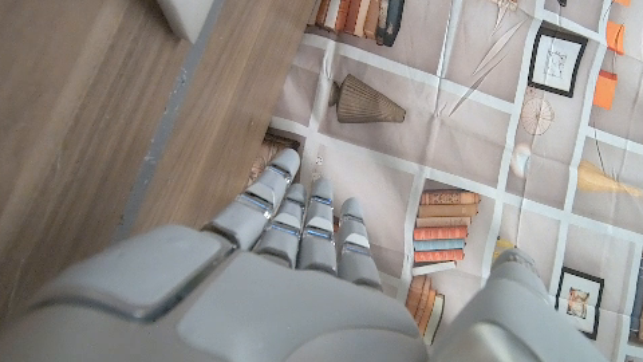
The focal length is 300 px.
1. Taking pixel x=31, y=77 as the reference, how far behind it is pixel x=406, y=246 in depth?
36.1 cm
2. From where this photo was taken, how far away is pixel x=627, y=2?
53.8 cm
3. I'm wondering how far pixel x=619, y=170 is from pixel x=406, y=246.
45.8 cm
